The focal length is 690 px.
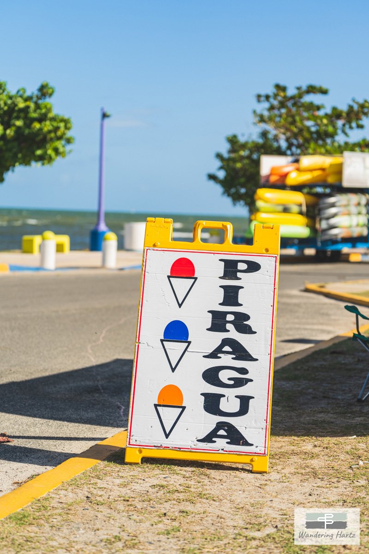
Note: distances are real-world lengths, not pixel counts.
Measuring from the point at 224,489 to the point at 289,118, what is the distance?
31.1m

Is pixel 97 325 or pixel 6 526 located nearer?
pixel 6 526

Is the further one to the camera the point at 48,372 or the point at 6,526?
the point at 48,372

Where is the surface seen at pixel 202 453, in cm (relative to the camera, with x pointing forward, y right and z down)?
(425, 11, 109)

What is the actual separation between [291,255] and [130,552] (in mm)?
28088

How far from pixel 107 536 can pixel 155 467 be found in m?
1.02

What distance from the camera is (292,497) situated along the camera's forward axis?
3.82 meters

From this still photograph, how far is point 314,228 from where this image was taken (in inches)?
1050

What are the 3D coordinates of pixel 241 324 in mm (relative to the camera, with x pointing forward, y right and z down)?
(4316, 355, 297)

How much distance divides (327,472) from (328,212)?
897 inches

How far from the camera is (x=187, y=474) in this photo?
4176 millimetres

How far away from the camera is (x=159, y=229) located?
443 cm

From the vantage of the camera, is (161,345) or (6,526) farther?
(161,345)

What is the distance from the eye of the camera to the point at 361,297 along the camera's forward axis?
546 inches

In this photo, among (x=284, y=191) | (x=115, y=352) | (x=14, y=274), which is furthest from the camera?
(x=284, y=191)

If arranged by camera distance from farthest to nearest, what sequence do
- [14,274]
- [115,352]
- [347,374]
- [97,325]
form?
[14,274] → [97,325] → [115,352] → [347,374]

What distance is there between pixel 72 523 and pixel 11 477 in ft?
3.24

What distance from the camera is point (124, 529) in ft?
11.0

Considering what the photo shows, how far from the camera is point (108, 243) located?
21500 millimetres

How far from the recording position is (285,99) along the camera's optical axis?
109ft

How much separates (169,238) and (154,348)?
0.71 meters

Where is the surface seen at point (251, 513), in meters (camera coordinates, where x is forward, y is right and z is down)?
(3.57, 0.35, 1.23)

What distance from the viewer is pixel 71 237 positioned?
68.0m
